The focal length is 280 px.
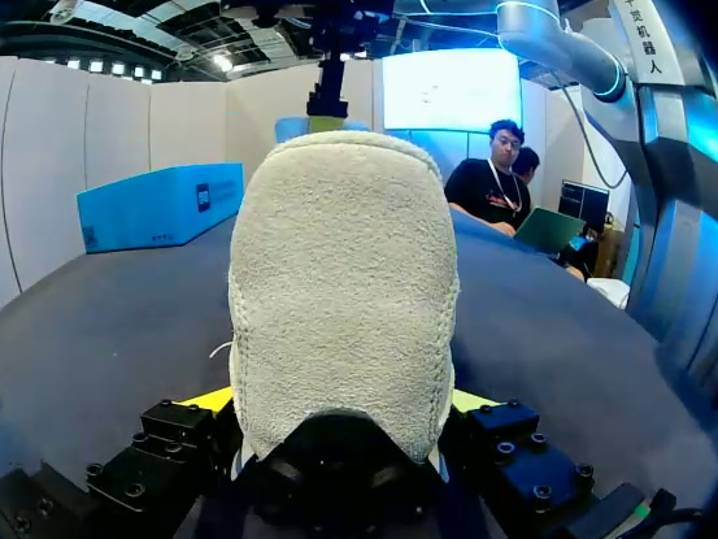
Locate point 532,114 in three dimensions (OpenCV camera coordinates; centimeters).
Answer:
(152.3, -135.1, 174.7)

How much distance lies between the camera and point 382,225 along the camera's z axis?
65mm

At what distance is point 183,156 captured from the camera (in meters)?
2.05

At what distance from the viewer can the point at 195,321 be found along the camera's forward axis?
20.0 centimetres

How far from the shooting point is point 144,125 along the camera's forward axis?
163.0 cm

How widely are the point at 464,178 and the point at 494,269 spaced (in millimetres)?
1213

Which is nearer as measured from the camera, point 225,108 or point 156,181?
point 156,181

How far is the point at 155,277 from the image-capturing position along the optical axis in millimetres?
282

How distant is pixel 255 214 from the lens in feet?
0.22

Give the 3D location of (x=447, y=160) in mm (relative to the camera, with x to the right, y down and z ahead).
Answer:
(693, -851, 1948)

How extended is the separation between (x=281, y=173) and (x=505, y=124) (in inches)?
63.06

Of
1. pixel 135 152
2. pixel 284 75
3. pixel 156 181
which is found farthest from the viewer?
pixel 284 75

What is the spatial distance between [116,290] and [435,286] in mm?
364

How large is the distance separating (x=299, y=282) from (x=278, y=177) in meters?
0.03

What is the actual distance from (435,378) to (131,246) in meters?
0.56

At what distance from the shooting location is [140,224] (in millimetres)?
381

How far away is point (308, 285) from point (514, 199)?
5.141ft

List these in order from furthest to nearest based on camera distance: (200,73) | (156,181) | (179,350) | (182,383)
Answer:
(200,73), (156,181), (179,350), (182,383)

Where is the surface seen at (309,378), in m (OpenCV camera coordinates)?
(-0.012, 0.027, 0.064)

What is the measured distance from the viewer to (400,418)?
0.214 ft

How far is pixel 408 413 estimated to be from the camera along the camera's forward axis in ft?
0.22

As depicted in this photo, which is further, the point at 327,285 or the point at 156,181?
the point at 156,181

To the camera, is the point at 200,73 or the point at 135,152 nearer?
the point at 135,152
